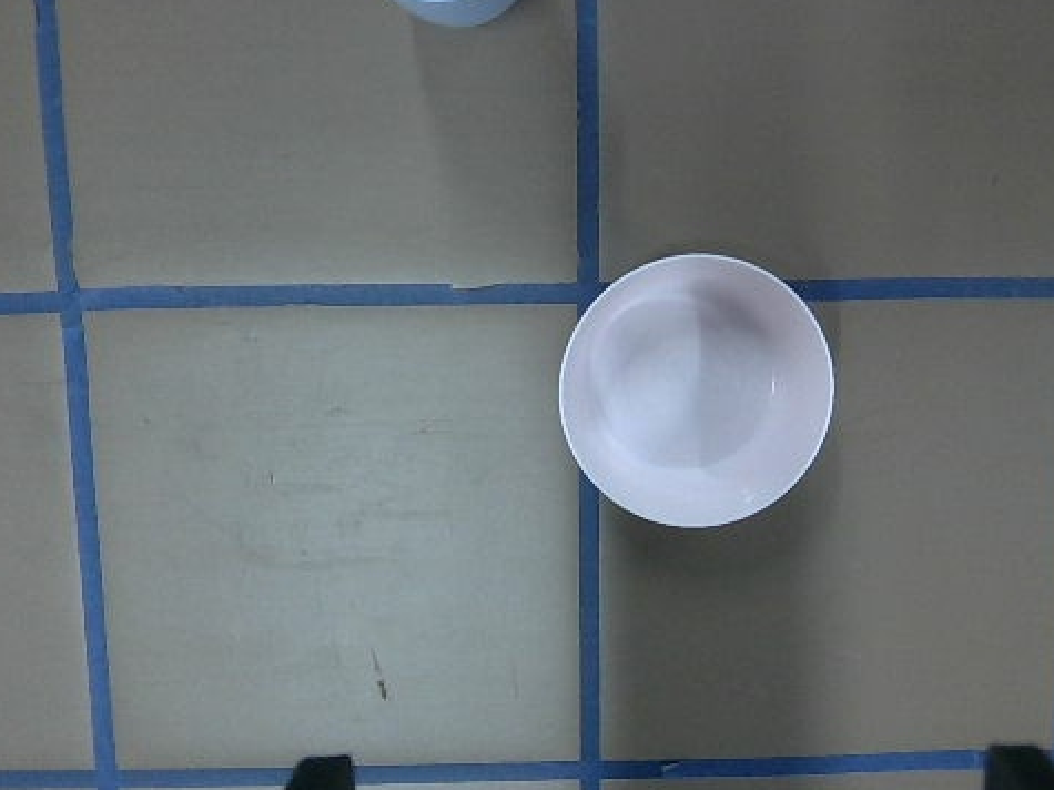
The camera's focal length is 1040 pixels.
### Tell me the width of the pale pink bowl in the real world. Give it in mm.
118 mm

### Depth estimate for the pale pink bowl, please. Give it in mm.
477 mm

